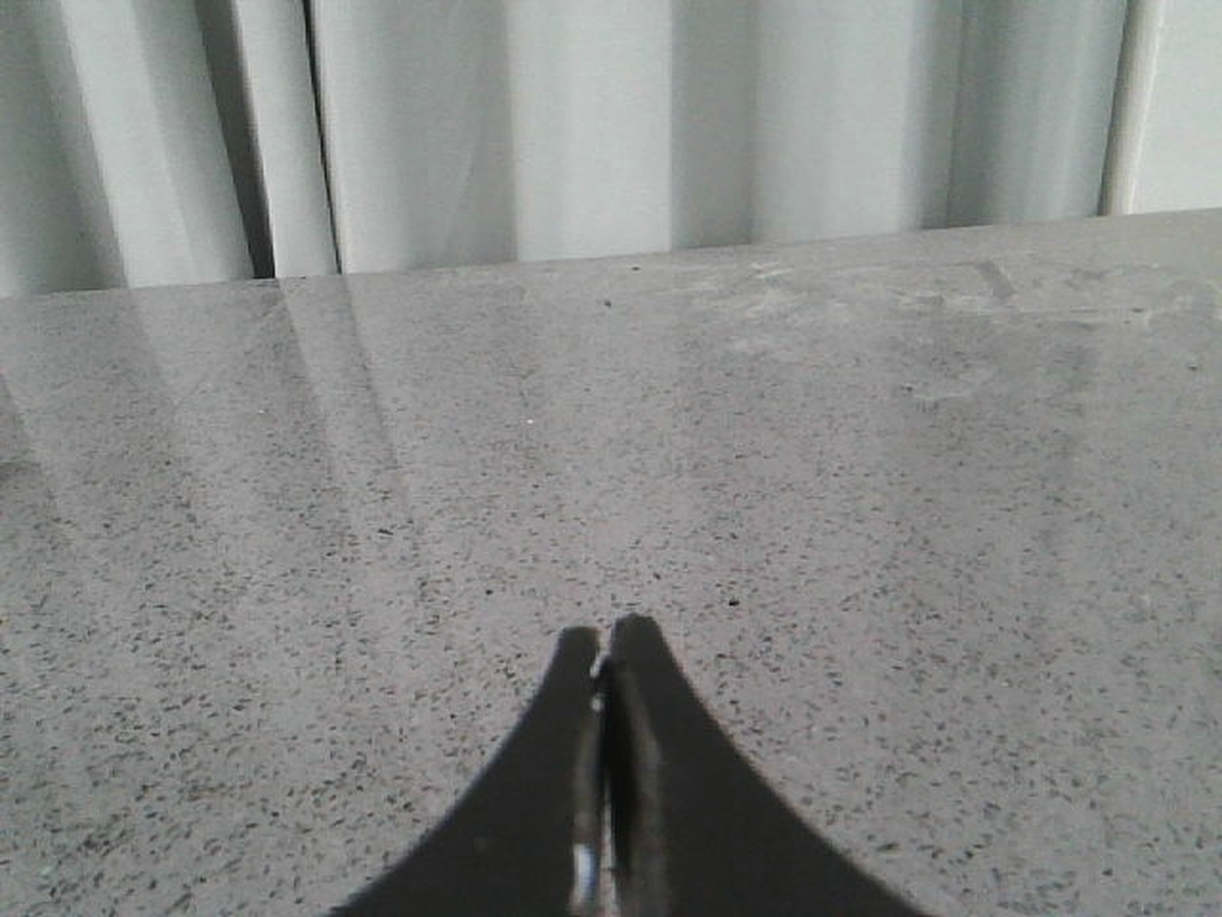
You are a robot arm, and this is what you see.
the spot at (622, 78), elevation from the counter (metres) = 0.112
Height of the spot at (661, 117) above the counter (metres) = 0.087
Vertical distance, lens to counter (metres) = 0.165
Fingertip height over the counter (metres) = 0.086
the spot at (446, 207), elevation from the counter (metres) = 0.037
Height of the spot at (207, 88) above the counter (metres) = 0.123
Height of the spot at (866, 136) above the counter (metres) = 0.065
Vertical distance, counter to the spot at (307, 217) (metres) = 0.040
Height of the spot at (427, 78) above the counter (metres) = 0.120
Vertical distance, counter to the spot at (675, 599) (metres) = 0.000
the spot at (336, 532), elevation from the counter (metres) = 0.000
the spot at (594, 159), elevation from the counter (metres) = 0.063
